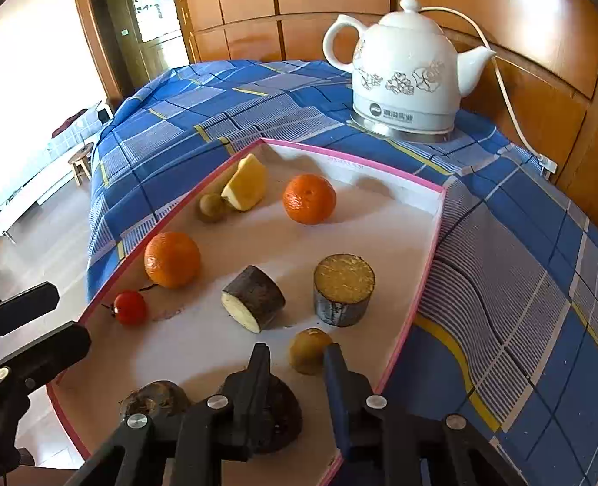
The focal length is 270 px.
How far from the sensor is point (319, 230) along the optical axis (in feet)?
0.67

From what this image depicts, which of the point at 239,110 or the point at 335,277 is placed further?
the point at 239,110

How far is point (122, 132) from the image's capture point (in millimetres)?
470

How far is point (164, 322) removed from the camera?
0.539 feet

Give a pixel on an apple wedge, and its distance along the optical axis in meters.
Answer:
(246, 183), 0.215 meters

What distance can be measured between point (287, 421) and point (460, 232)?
0.18 m

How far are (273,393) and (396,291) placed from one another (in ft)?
0.34

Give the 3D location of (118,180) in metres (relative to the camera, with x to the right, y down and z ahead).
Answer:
(-0.236, -0.091, 0.289)

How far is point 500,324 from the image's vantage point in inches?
5.76

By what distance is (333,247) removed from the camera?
0.635ft

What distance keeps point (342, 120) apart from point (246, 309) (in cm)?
30.8

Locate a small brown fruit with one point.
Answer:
(307,350)

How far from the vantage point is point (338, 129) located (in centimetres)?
32.1

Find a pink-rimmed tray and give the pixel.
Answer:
[410,315]

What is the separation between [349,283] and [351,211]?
0.09 metres

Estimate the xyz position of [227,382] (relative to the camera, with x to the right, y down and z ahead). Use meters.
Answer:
(-0.025, 0.048, 0.082)

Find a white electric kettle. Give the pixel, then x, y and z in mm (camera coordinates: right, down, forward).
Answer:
(406, 72), at (119, -197, 239)

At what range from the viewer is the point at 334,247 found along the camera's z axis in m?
0.19

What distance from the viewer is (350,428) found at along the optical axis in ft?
0.21

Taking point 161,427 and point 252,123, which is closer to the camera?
point 161,427

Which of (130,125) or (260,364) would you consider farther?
(130,125)
